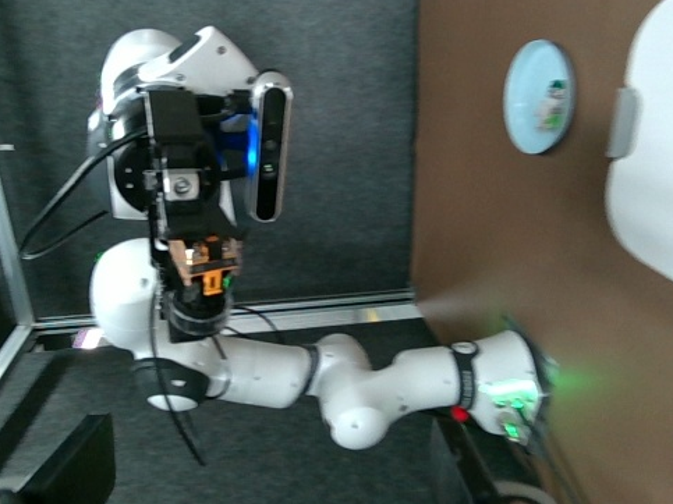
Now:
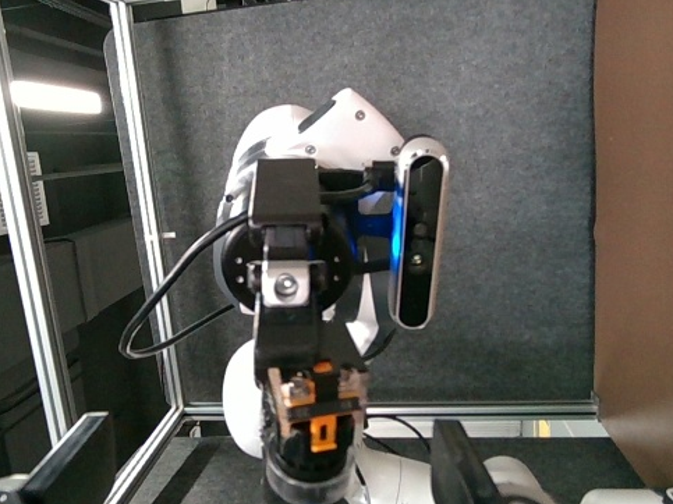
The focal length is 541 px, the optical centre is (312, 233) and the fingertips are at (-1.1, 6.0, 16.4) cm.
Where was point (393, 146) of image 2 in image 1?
[248, 77]
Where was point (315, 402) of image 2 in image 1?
[208, 261]
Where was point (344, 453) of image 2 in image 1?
[225, 300]
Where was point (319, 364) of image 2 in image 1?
[209, 236]
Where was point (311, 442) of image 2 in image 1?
[204, 289]
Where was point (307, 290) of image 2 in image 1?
[197, 189]
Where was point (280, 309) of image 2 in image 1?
[178, 203]
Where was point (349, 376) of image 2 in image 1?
[229, 244]
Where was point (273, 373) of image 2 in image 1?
[177, 245]
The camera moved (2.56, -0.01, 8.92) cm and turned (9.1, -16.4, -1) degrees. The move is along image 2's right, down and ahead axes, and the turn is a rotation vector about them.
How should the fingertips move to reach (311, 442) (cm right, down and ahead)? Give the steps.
Same point in image 1: (204, 289)
Lens distortion: small
Without the rotation = (204, 289) rotated by (-9.1, 16.4, 1) degrees = (358, 376)
Parallax in y = 376 - 442 = -66 px
Pixels from centre = 376 - 233 = 143 px
Depth = (focal length × move down - pixels from centre × move ahead) / parallax = (541 × (-0.01) - 143 × 8.92) / (-66) = (-5.41 - 1275.56) / (-66) = -1280.97 / (-66) = 19.4 cm
Right of the camera = (x - centre x) × depth / focal length = (311 - 312) × 19.4 / 541 = 0.0 cm
Down from the camera = (y - centre y) × depth / focal length = (442 - 233) × 19.4 / 541 = 7.5 cm
Offset = (right, down, depth) - fingertips = (0.0, 7.5, 19.4) - (-1.1, 6.0, 16.4) = (1.1, 1.5, 3.0) cm
Would the fingertips close on that exact spot? no
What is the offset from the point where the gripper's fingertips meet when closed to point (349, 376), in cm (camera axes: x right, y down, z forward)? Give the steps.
Same point in image 1: (229, 244)
Lens distortion: small
Without the rotation = (229, 244) rotated by (-9.1, 16.4, 1) degrees = (384, 331)
Parallax in y = 331 - 376 = -45 px
Pixels from centre = 331 - 233 = 98 px
Depth = (focal length × move down - pixels from centre × move ahead) / parallax = (541 × (-0.01) - 98 × 8.92) / (-45) = (-5.41 - 874.16) / (-45) = -879.57 / (-45) = 19.5 cm
Right of the camera = (x - centre x) × depth / focal length = (349 - 312) × 19.5 / 541 = 1.3 cm
Down from the camera = (y - centre y) × depth / focal length = (376 - 233) × 19.5 / 541 = 5.2 cm
Offset = (right, down, depth) - fingertips = (1.3, 5.2, 19.5) - (-1.1, 6.0, 16.4) = (2.4, -0.8, 3.1) cm
Would the fingertips close on that exact spot? no
